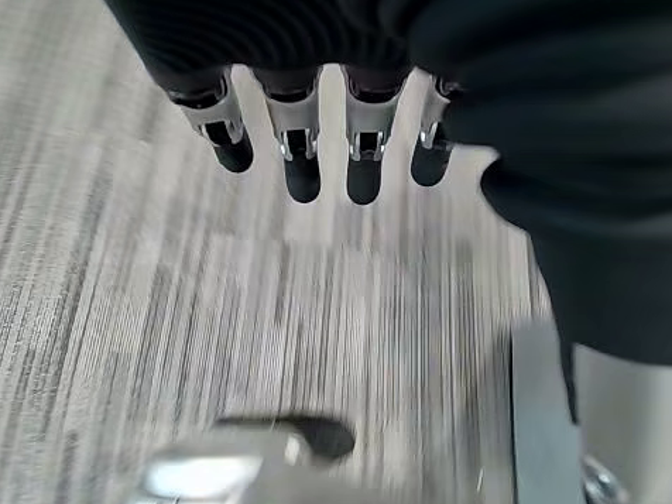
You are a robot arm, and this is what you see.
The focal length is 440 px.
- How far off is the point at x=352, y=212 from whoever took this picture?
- About 25.9 inches from the camera.
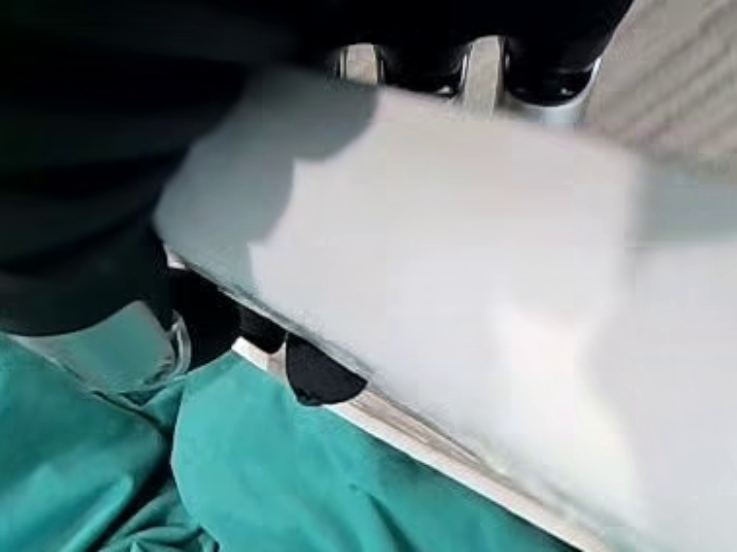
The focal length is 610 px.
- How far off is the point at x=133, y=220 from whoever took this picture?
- About 2.8 inches from the camera.
